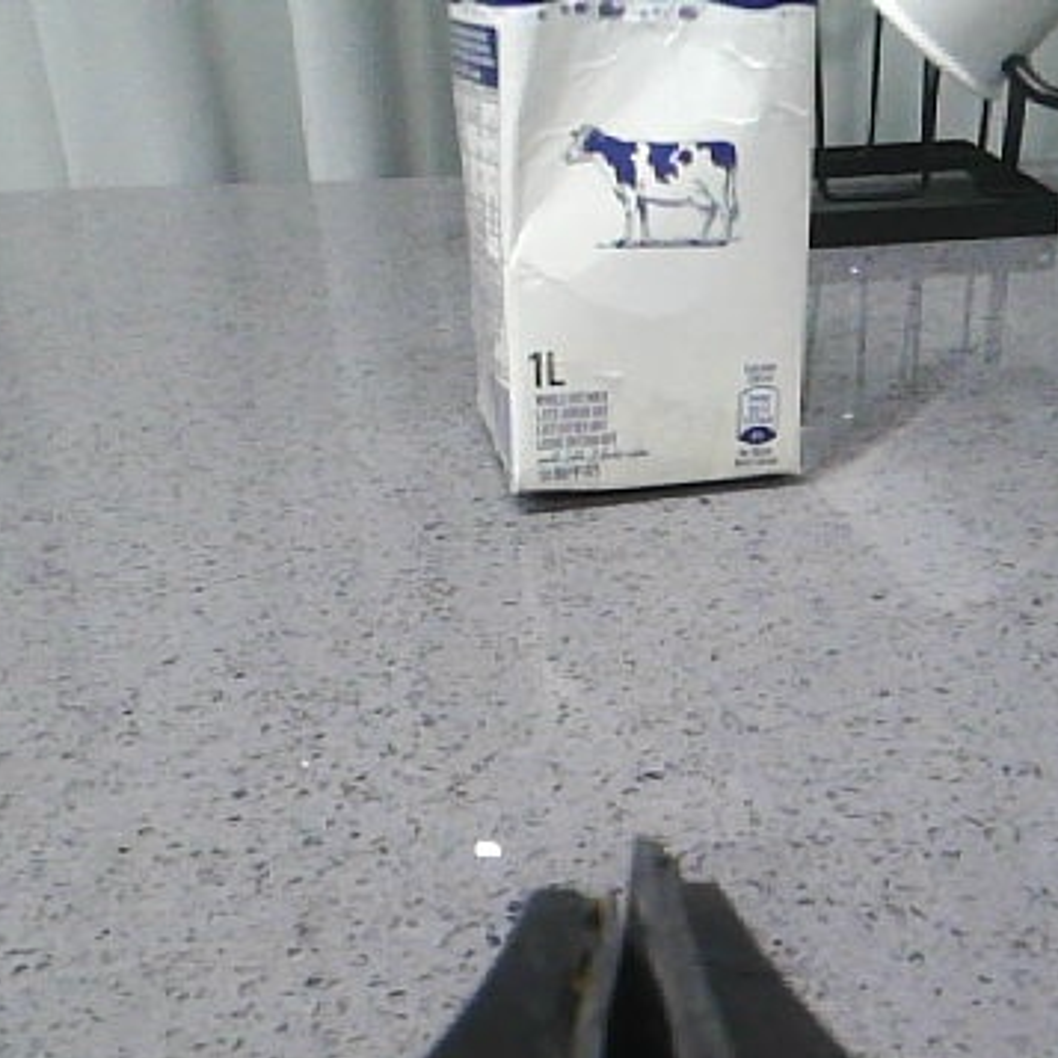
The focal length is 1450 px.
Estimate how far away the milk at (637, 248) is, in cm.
34.2
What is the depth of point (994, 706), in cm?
27.1
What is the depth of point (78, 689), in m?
0.290
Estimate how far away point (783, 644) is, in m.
0.296
